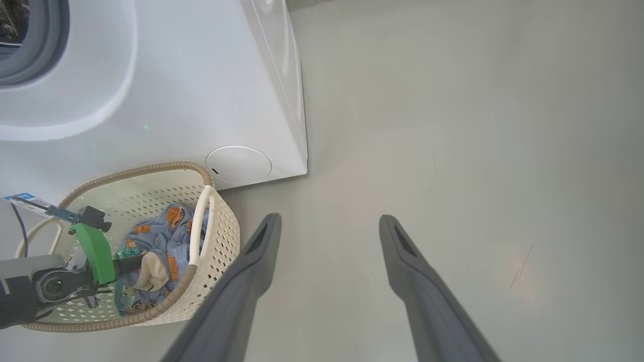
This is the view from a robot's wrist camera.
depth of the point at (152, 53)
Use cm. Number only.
25.1
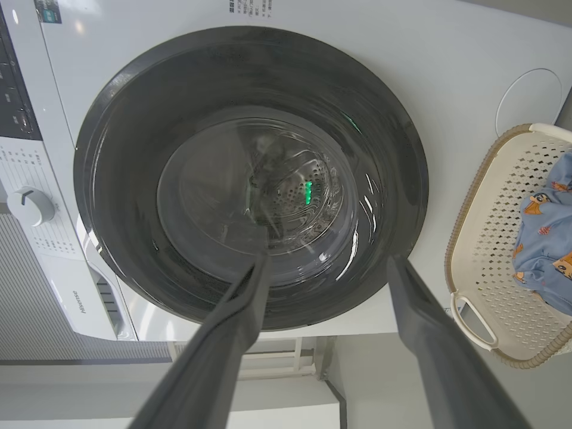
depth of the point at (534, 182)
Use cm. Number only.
40.1
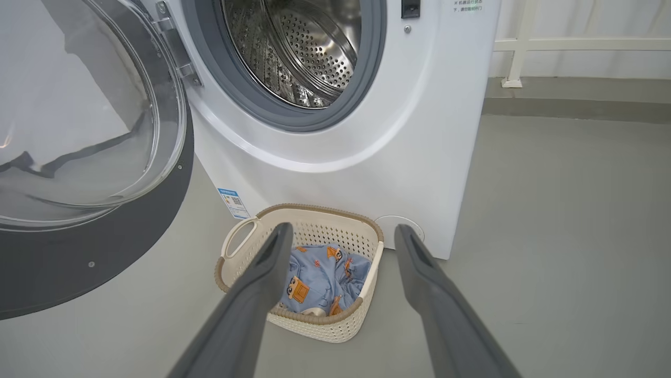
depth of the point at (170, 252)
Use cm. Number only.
69.7
